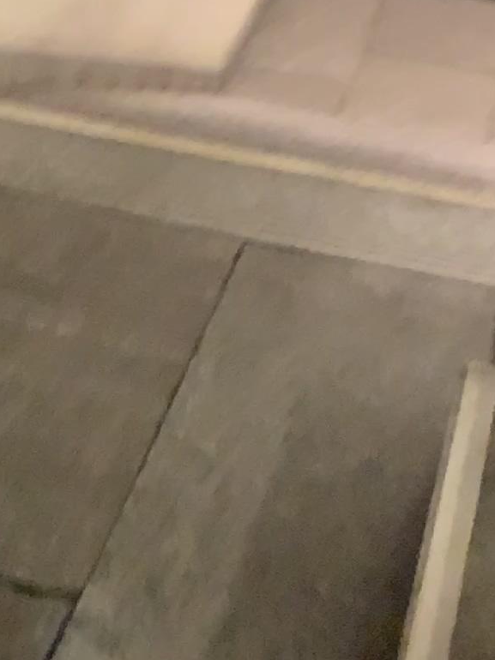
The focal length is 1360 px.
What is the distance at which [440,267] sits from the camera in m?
2.50

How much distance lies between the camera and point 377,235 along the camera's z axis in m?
2.55

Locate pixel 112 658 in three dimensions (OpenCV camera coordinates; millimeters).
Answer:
(-179, 435, 1842)

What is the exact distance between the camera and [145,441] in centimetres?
215

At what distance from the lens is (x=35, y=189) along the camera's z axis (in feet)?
8.71

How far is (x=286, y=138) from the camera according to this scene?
290 cm

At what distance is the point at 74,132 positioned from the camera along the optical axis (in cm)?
280

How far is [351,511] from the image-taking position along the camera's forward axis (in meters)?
2.06

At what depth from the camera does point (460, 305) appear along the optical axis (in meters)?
2.45

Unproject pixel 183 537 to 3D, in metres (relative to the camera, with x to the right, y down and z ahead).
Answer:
(-0.09, 0.30, 2.01)

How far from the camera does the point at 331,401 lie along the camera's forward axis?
224cm
